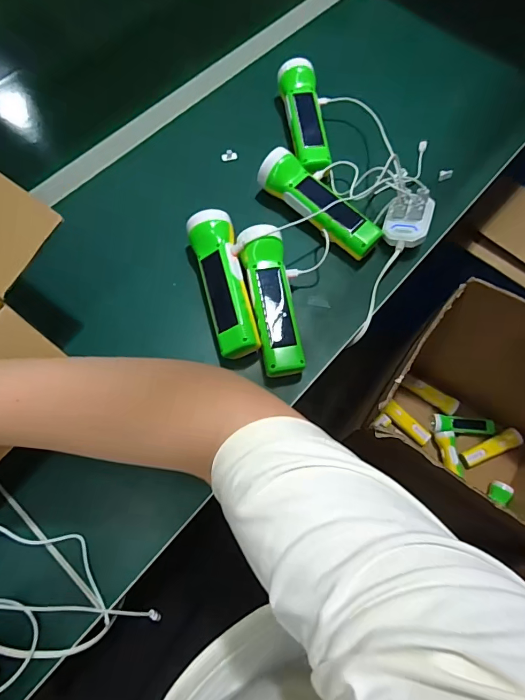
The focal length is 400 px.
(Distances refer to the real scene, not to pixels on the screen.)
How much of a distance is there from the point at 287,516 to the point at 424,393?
105.5 cm

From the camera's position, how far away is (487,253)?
77.1 centimetres

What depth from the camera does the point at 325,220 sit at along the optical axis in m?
0.471

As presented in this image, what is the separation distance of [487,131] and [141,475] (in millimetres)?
716

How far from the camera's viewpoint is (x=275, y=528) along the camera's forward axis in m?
0.199

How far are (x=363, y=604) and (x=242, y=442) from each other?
0.107 metres

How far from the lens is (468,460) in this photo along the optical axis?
1.104 metres

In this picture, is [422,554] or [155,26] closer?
[422,554]

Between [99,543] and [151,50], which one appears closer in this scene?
[99,543]

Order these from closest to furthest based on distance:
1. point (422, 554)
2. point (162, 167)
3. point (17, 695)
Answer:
point (422, 554) < point (17, 695) < point (162, 167)

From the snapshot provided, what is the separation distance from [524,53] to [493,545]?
0.853m

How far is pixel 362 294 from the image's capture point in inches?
18.64

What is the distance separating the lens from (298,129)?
52.4cm

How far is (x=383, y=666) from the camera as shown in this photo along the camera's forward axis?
0.453ft

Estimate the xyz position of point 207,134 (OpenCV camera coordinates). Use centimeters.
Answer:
(-7.8, -30.6, 56.1)

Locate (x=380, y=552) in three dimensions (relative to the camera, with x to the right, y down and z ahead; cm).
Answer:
(5.0, 8.6, 16.8)

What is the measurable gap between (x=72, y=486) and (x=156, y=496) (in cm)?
8.3

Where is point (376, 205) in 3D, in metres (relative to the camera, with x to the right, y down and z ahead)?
(0.148, -0.188, 0.517)

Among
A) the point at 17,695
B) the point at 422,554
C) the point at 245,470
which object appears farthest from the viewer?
the point at 17,695

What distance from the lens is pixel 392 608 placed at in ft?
0.499

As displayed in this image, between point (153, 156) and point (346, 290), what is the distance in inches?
12.71

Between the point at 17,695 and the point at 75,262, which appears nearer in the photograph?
the point at 17,695

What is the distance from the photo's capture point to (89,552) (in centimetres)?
36.9
